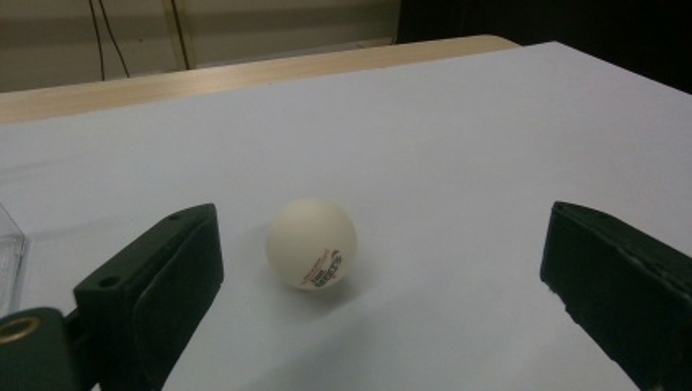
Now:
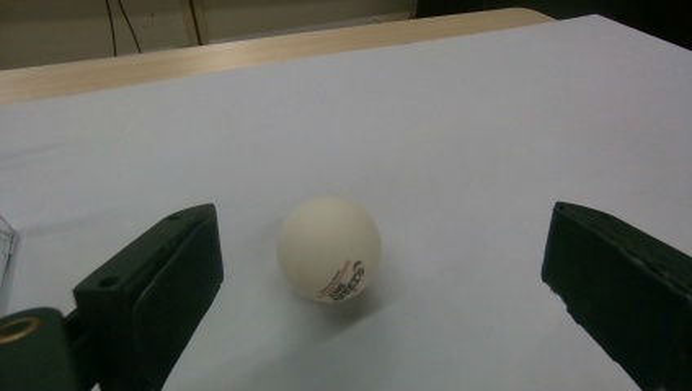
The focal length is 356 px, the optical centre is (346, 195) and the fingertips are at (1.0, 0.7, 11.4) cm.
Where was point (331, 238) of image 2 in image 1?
[313, 232]
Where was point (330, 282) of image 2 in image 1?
[312, 269]
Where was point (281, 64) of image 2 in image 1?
[268, 86]
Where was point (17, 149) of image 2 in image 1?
[21, 163]
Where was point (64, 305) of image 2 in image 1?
[65, 305]
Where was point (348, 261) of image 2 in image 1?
[327, 250]
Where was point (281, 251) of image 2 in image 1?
[270, 249]
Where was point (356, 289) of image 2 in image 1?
[335, 275]
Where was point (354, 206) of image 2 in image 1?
[337, 206]
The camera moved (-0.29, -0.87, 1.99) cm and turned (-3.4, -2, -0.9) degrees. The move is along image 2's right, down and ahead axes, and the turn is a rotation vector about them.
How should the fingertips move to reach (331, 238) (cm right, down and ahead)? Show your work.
Match in image 1: (313, 232)
Lens distortion: small
Without the rotation = (313, 232) rotated by (3.4, 2, 0.9) degrees = (325, 210)
Parallax in y = 210 − 238 = -28 px
Pixels from centre = 210 − 195 = 15 px
Depth = (focal length × move down − pixels from centre × move ahead) ÷ parallax = (356 × (-0.87) − 15 × 1.99) ÷ (-28) = (-309.72 − 29.85) ÷ (-28) = -339.57 ÷ (-28) = 12.1 cm
Right of the camera = (x − centre x) × depth ÷ focal length = (331 − 346) × 12.1 ÷ 356 = -0.5 cm
Down from the camera = (y − centre y) × depth ÷ focal length = (238 − 195) × 12.1 ÷ 356 = 1.5 cm
From the fingertips = (right, down, depth) − fingertips = (-0.5, 1.5, 12.1) − (1.0, 0.7, 11.4) = (-1.5, 0.8, 0.7) cm
Would closing now pinch that exact spot? yes
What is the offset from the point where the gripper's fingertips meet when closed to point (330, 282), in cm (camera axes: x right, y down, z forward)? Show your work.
Match in image 1: (312, 269)
Lens distortion: small
Without the rotation = (312, 269) rotated by (3.4, 2, 0.9) degrees = (324, 247)
Parallax in y = 247 − 282 = -35 px
Pixels from centre = 247 − 195 = 52 px
Depth = (focal length × move down − pixels from centre × move ahead) ÷ parallax = (356 × (-0.87) − 52 × 1.99) ÷ (-35) = (-309.72 − 103.48) ÷ (-35) = -413.2 ÷ (-35) = 11.8 cm
Right of the camera = (x − centre x) × depth ÷ focal length = (330 − 346) × 11.8 ÷ 356 = -0.5 cm
Down from the camera = (y − centre y) × depth ÷ focal length = (282 − 195) × 11.8 ÷ 356 = 2.9 cm
From the fingertips = (right, down, depth) − fingertips = (-0.5, 2.9, 11.8) − (1.0, 0.7, 11.4) = (-1.5, 2.2, 0.4) cm
Would closing now pinch that exact spot? no
